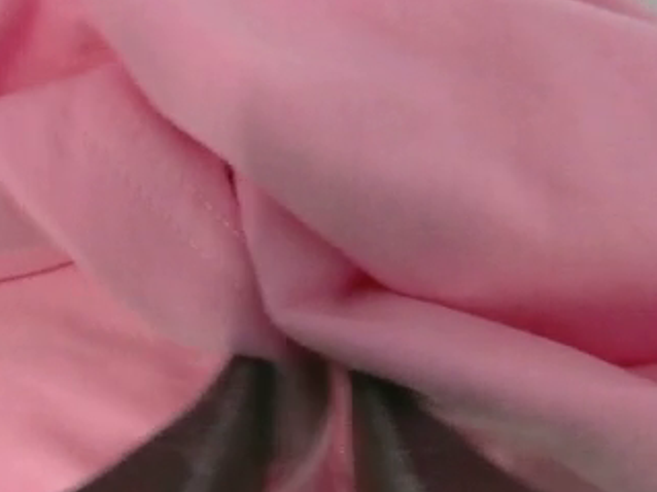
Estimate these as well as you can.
Operator: Along the viewing direction, how far away is the surface at (489,355), in mm? Reply in plain English.
Robot: I'd estimate 127 millimeters.
Operator: How long would a straight line from the surface at (219,163) to the surface at (606,274) be, in mm? Reply in plain English.
Robot: About 69 millimeters, straight-line.
Operator: Relative to the camera, is the surface at (198,101) nearer than the surface at (118,318)?
Robot: yes
Operator: Find the depth of the surface at (606,274). (Unit: mm) Reply in plain English.
Robot: Maybe 135 millimeters.
Operator: I need to know if the surface at (104,274) is closer than 200 millimeters to the camera.
Robot: yes
Operator: Quick sanity check: the surface at (283,295) more than 170 millimeters out from the camera?
Robot: no
Operator: How far is the surface at (219,163) from where the picture was taken, in mm? Reply in plain English.
Robot: 140 millimeters, roughly.
Operator: What distance separates the surface at (118,318) from the surface at (104,274), in mm? Reply in plain English.
Robot: Roughly 26 millimeters.
